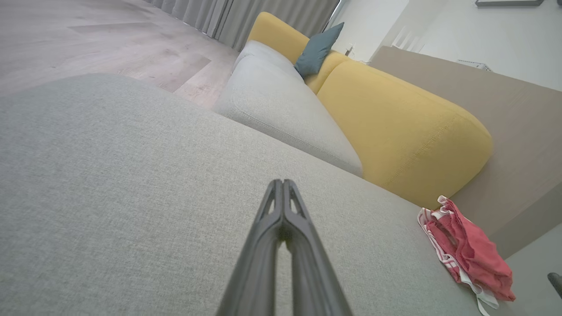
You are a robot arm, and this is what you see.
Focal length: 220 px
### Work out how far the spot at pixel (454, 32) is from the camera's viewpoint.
1.426 metres

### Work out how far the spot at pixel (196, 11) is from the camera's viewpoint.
3.021 metres

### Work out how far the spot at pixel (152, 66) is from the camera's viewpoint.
1.348 metres

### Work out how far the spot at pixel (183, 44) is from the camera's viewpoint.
2.112 metres

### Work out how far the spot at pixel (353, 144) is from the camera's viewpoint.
0.982 metres

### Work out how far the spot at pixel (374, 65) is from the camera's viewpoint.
1.708 metres

